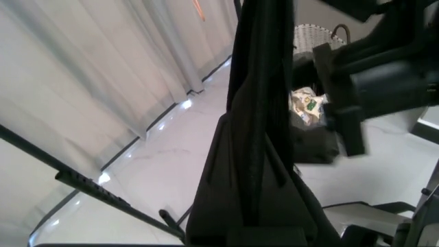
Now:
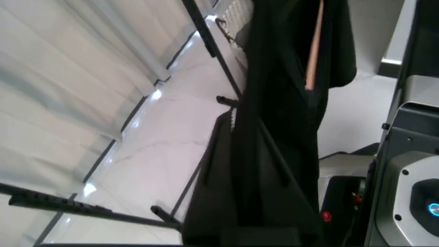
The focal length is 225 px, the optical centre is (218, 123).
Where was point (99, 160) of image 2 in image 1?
[120, 153]
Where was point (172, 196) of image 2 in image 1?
[182, 205]
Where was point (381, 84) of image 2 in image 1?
[413, 143]
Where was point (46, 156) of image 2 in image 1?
[76, 138]
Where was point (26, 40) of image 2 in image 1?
[90, 33]
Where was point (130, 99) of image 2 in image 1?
[162, 102]
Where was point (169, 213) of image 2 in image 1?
[176, 220]
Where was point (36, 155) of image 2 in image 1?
[67, 135]
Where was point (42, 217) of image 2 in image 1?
[56, 193]
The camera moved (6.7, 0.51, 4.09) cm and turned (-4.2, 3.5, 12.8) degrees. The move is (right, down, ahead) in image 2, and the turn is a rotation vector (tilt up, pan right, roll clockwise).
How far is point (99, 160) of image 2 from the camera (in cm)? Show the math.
Same point in image 1: (120, 153)
Lens distortion: small
With the camera's turn undone = (120, 153) rotated by (4.2, -3.5, -12.8) degrees = (112, 160)
Shift in x = 112 − 99 = 13 px
Pixels from centre = 112 − 218 = -106 px
Depth = (focal length × move right − pixels from centre × move ahead) ÷ shift = (225 × 6.7 − (-106) × 4.09) ÷ 13 = (1507.5 − (-433.54)) ÷ 13 = 1941.04 ÷ 13 = 149.3 cm
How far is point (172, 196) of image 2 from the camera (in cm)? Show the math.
Same point in image 1: (182, 205)
Lens distortion: small
With the camera's turn undone = (182, 205) rotated by (4.2, -3.5, -12.8) degrees = (186, 195)
Shift in x = 186 − 172 = 14 px
Pixels from centre = 186 − 218 = -32 px
Depth = (focal length × move right − pixels from centre × move ahead) ÷ shift = (225 × 6.7 − (-32) × 4.09) ÷ 14 = (1507.5 − (-130.88)) ÷ 14 = 1638.38 ÷ 14 = 117.0 cm
